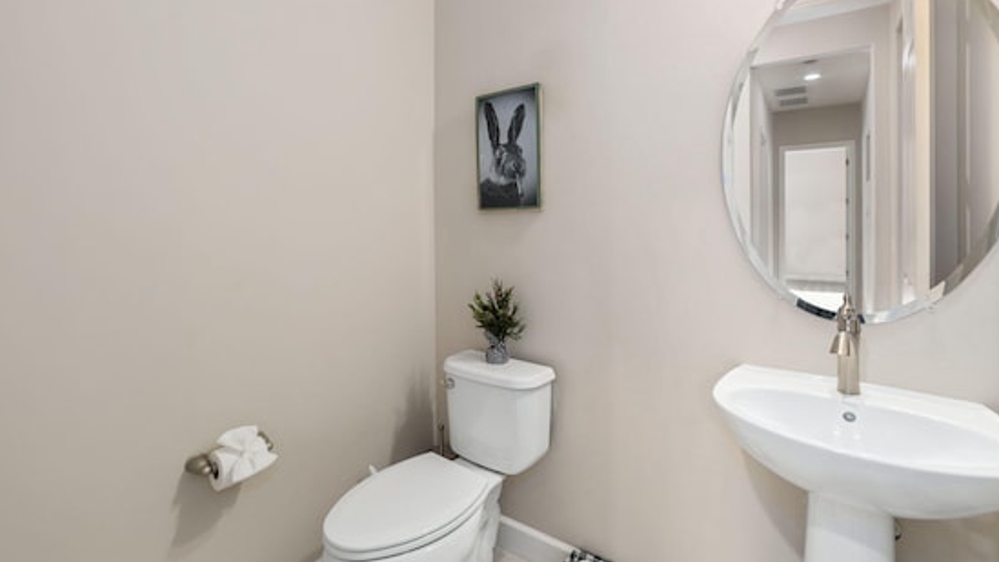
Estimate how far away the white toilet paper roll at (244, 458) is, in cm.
122.2
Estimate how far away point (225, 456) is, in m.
1.182
